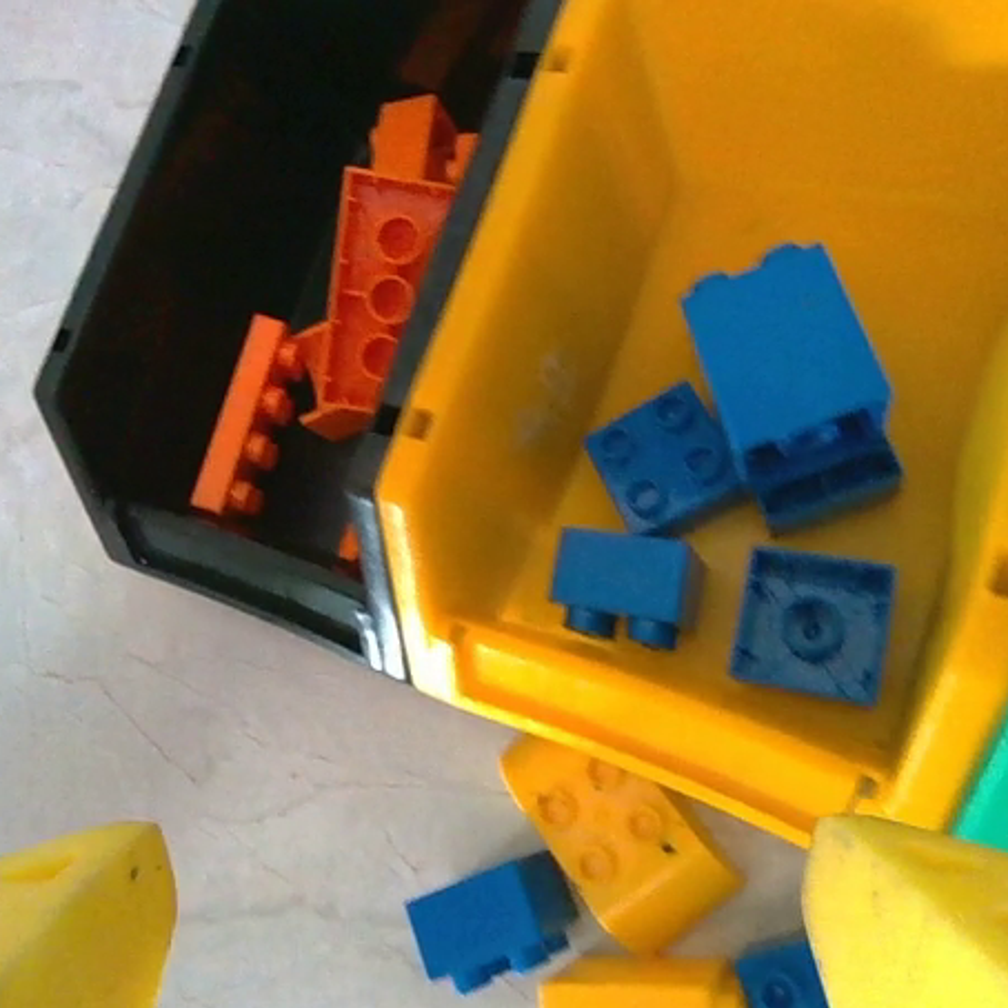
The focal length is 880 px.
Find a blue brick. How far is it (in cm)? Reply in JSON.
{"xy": [815, 622], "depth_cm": 19.6}
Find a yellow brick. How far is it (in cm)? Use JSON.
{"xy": [647, 867], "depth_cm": 20.5}
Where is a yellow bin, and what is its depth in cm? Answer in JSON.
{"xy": [973, 149], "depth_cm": 19.9}
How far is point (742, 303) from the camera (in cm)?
18.5
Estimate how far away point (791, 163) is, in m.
0.23
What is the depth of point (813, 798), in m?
0.17
